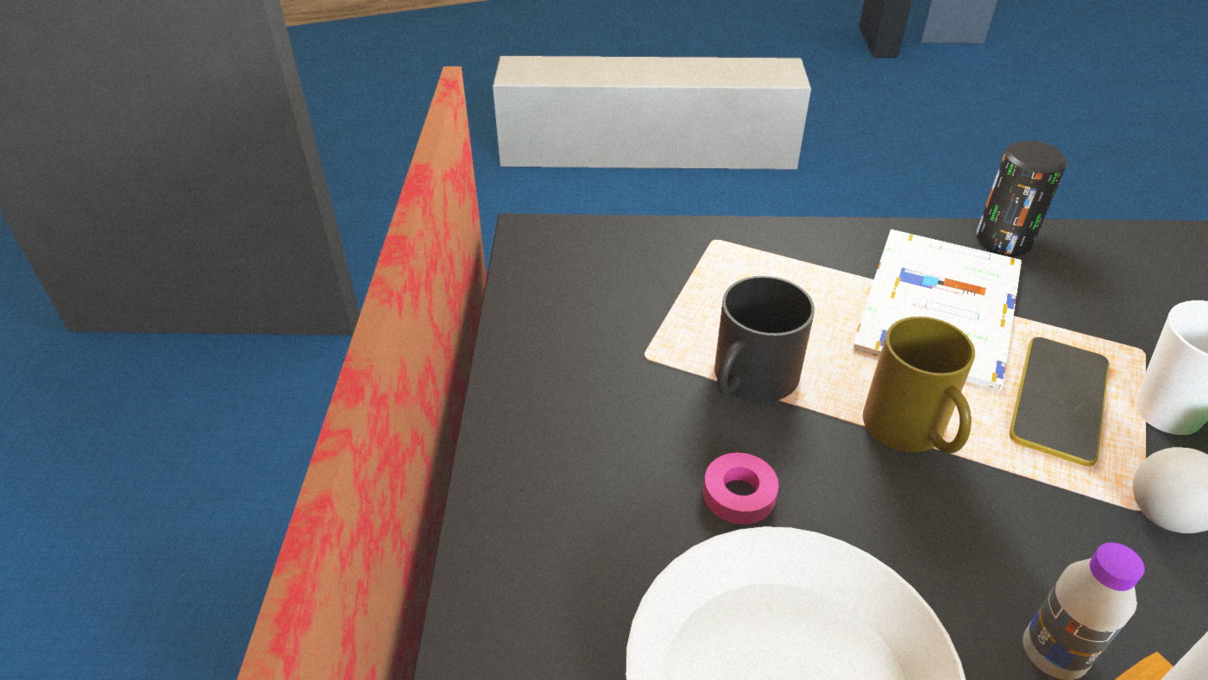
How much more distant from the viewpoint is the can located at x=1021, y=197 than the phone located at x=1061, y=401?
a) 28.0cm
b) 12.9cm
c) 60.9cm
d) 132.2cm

b) 12.9cm

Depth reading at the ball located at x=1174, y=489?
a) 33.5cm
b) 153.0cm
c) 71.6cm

c) 71.6cm

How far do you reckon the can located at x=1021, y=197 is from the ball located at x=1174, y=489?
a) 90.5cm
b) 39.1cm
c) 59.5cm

b) 39.1cm

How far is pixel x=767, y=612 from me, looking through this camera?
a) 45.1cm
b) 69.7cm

b) 69.7cm

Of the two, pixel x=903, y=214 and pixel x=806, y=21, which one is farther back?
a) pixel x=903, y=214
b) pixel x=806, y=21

b) pixel x=806, y=21

